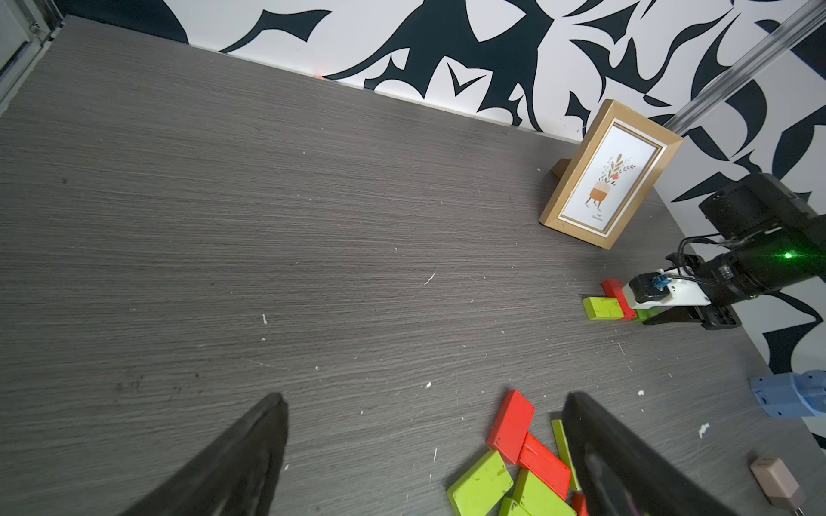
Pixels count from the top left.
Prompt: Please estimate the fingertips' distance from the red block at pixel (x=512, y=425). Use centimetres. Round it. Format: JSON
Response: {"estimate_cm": 26}

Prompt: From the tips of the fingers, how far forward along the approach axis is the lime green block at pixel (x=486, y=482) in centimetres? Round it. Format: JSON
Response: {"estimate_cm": 8}

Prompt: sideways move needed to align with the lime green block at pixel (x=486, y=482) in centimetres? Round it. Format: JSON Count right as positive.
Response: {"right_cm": 6}

